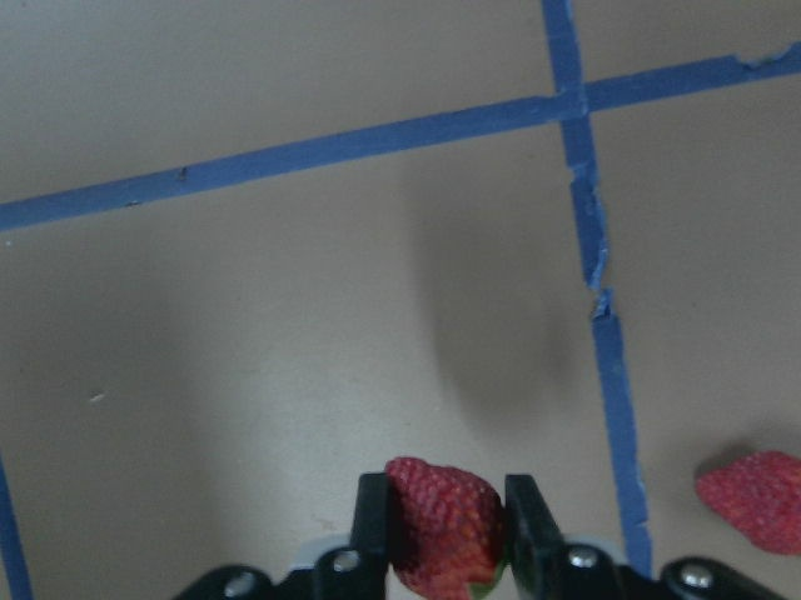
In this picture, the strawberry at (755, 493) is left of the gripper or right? right
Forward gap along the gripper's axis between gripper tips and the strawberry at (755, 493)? 0.6 inches
